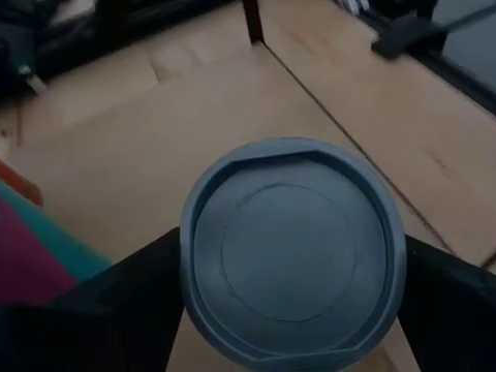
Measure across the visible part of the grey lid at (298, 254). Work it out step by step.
Real size ≈ 5.7 cm
Endpoints: (181, 254), (404, 254)
Size in pixels = 404 - 181 = 223 px
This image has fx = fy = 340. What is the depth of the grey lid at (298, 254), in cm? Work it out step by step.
Distance = focal length * real size / size in pixels = 340 * 5.7 / 223 = 8.7 cm
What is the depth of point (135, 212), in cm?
17.1
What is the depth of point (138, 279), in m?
0.068
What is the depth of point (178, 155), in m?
0.190
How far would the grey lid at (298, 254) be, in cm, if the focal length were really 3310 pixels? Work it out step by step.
Distance = focal length * real size / size in pixels = 3310 * 5.7 / 223 = 84.6 cm
